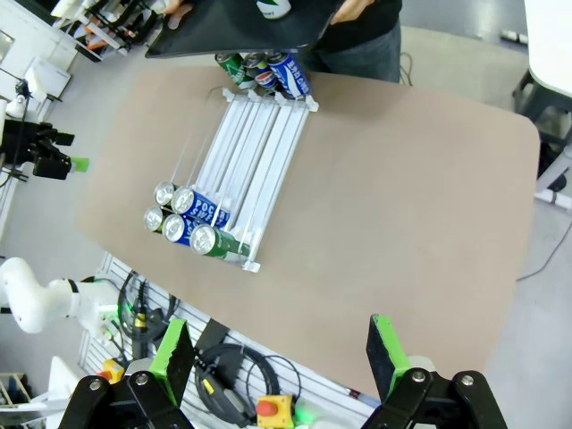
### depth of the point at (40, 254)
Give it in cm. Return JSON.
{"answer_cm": 251.8}

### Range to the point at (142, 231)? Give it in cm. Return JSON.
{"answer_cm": 78.8}

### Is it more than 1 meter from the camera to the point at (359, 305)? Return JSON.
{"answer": false}

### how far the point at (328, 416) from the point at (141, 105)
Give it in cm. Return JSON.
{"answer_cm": 101.5}

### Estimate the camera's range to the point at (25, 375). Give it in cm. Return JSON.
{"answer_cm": 236.1}

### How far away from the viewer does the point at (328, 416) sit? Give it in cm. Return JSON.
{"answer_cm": 64.8}

